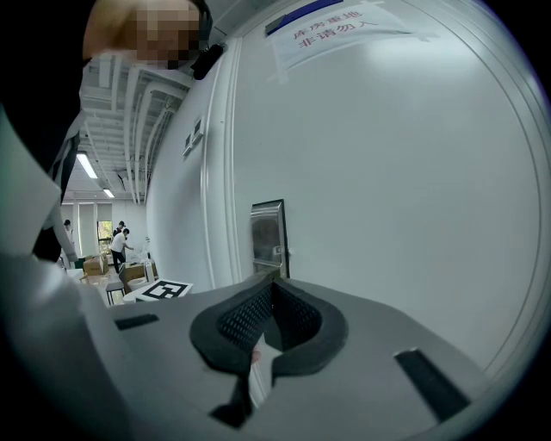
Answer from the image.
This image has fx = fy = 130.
i need the depth for the lock plate seen at (269, 236)
Give it in centimetres. 21.4 centimetres.
Tell me which of point (205, 170) and point (283, 227) sits nearer to the lens. Point (283, 227).
What's the camera's distance to point (232, 152)? Give it in centimetres. 28.8 centimetres.
From where this photo was taken, how far away is point (328, 114)? Give it in centimetres. 15.6 centimetres.
Is it point (177, 239) or point (224, 186) that's farther from the camera? Point (177, 239).
What depth would a depth sensor at the camera report for point (303, 99)? Give it in centimetres. 17.6 centimetres.
